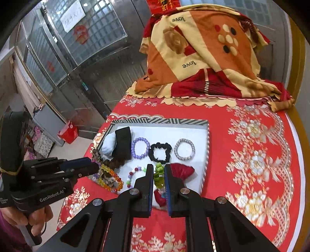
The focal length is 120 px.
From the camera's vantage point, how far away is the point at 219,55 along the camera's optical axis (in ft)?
1.111

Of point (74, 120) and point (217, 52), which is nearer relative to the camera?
point (217, 52)

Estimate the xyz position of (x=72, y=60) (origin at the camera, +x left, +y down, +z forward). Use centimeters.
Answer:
(78.3, -72.3, 74.3)

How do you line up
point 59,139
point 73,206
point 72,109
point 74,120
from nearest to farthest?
1. point 73,206
2. point 72,109
3. point 74,120
4. point 59,139

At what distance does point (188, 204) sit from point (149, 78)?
562 millimetres

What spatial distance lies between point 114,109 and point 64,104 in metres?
1.763

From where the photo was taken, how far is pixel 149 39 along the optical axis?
443mm

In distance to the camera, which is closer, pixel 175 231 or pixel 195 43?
pixel 175 231

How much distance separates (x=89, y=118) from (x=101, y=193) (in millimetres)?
1521

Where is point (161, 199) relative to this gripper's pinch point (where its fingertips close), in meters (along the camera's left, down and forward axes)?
(-0.009, 0.092, 0.096)

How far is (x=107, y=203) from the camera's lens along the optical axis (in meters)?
0.066

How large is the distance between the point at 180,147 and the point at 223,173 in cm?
13.1

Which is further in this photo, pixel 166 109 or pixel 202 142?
pixel 166 109

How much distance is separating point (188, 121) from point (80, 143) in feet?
7.302

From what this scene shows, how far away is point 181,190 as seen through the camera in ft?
0.251

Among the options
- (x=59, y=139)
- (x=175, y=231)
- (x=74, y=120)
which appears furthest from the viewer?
(x=59, y=139)

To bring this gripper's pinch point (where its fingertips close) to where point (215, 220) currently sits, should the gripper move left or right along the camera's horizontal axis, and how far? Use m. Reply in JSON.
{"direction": "right", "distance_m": 0.035}

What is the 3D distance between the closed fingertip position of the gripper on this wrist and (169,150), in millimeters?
179

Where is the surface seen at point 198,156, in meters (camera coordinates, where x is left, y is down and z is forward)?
(-0.104, 0.047, 0.277)

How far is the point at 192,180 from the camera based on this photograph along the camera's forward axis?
0.814ft

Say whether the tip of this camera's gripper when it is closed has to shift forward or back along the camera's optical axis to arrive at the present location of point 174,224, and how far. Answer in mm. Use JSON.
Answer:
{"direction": "forward", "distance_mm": 73}

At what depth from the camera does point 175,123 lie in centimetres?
34.1

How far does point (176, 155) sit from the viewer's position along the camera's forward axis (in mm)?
294

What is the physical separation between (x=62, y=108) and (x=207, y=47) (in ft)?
7.989

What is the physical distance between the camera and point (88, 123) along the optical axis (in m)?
1.751

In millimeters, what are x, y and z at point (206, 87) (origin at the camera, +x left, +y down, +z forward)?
(-182, -182, 383)

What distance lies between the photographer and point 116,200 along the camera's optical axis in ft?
0.219
